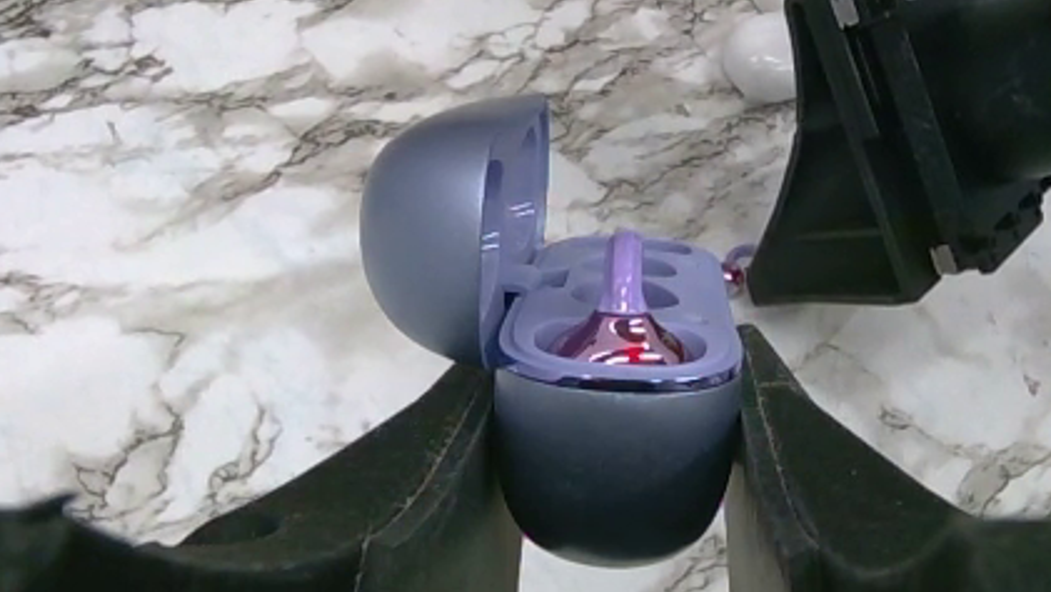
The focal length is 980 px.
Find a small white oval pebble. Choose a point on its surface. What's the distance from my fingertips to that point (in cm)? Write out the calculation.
Where the fingertips would meet: at (628, 348), depth ≈ 14.9 cm
Small white oval pebble: at (755, 61), depth ≈ 41.0 cm
Ahead = object depth - fingertip depth = 41.0 - 14.9 = 26.1 cm
Right of the fingertips ≈ 4.2 cm
Down from the fingertips ≈ -8.7 cm
Distance = √(ahead² + right² + down²) = √(26.1² + 4.2² + (-8.7)²) = 27.8 cm
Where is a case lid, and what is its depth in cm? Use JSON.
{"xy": [455, 188], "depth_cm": 11.0}
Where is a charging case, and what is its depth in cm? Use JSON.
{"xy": [617, 455], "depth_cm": 9.4}
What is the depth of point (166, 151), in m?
0.337
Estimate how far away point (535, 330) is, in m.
0.112
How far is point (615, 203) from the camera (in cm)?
38.2
